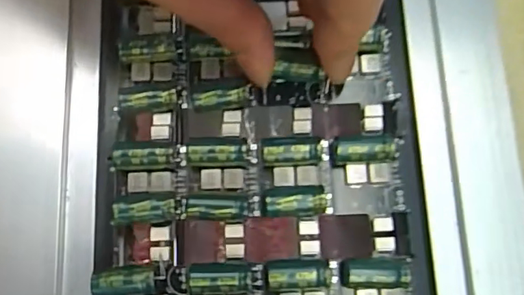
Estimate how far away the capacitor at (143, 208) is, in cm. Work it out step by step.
Edges: (112, 209), (174, 207)
Real size ≈ 2.1 cm
Size in the image = √((174 - 112)² + (209 - 207)²) = 62 px
Focal length ≈ 510 px
Depth = focal length × real size / size in the image = 510 × 2.1 / 62 = 17.3 cm
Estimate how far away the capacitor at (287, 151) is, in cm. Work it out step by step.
Edges: (260, 152), (321, 149)
Real size ≈ 2.1 cm
Size in the image = √((321 - 260)² + (152 - 149)²) = 61 px
Depth = focal length × real size / size in the image = 510 × 2.1 / 61 = 17.6 cm
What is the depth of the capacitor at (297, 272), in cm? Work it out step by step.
Edges: (264, 275), (330, 275)
Real size ≈ 2.2 cm
Size in the image = 330 - 264 = 66 px
Depth = focal length × real size / size in the image = 510 × 2.2 / 66 = 17.0 cm
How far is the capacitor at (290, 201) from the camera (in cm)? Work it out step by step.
Edges: (261, 205), (327, 202)
Real size ≈ 2.2 cm
Size in the image = √((327 - 261)² + (205 - 202)²) = 66 px
Depth = focal length × real size / size in the image = 510 × 2.2 / 66 = 17.0 cm
